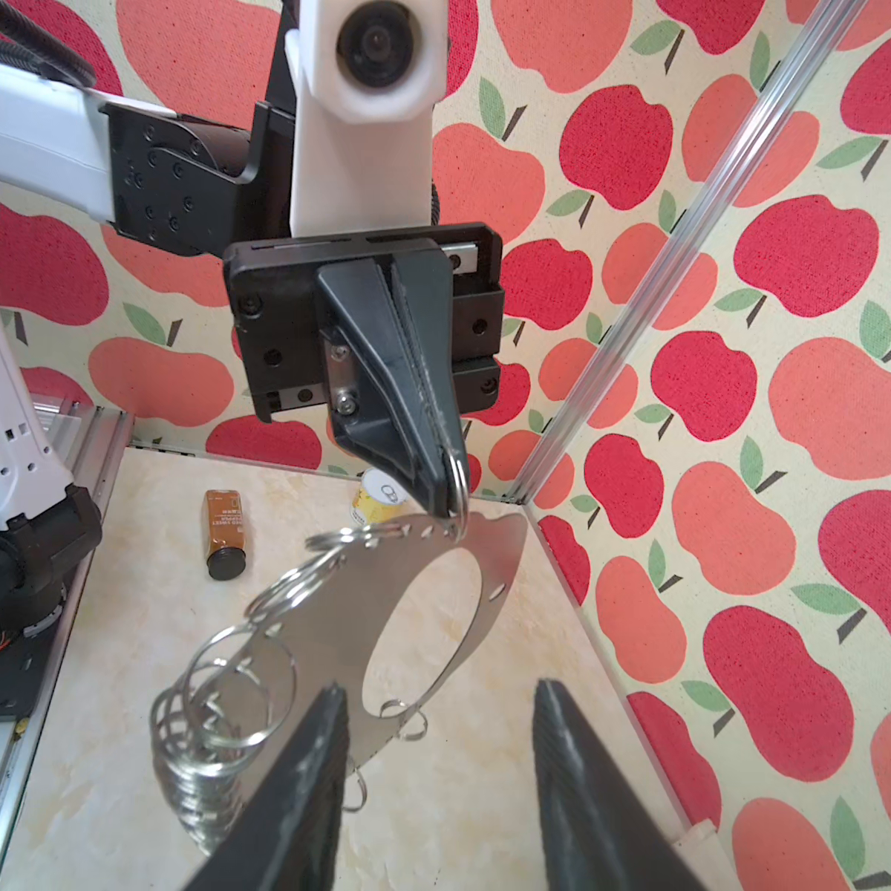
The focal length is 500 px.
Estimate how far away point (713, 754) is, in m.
0.66
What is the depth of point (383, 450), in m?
0.17
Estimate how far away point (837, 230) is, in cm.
64.9
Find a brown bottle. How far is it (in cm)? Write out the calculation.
Location: (221, 503)
Edges: (223, 490), (227, 579)
Size in the image = √((227 − 223)² + (579 − 490)²) = 89 px
Actual size ≈ 10.8 cm
Depth = focal length × actual size / size in the image = 500 × 10.8 / 89 = 60.7 cm
